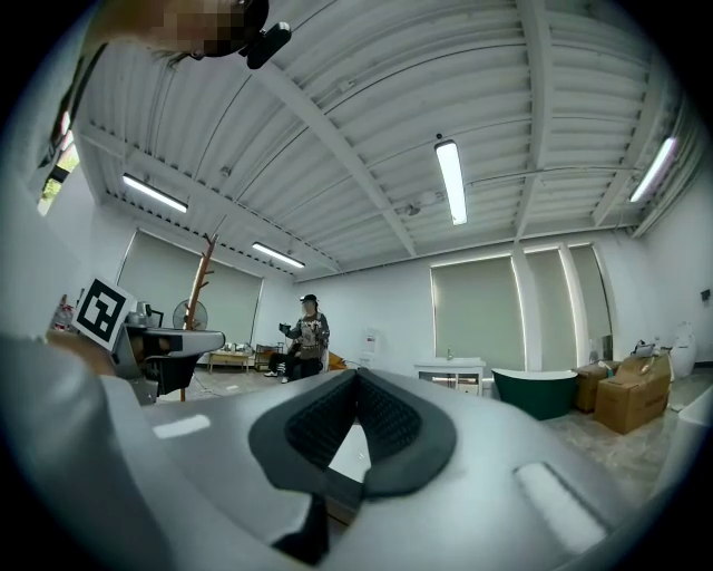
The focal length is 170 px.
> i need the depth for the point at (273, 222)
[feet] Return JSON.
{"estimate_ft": 8.7}
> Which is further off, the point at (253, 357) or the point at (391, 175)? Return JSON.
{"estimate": "point at (253, 357)"}
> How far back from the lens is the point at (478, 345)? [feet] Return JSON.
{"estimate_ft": 7.9}
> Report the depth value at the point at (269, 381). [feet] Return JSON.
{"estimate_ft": 10.1}
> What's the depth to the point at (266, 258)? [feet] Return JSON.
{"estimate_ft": 13.6}
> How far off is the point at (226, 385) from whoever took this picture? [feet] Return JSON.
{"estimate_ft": 7.4}
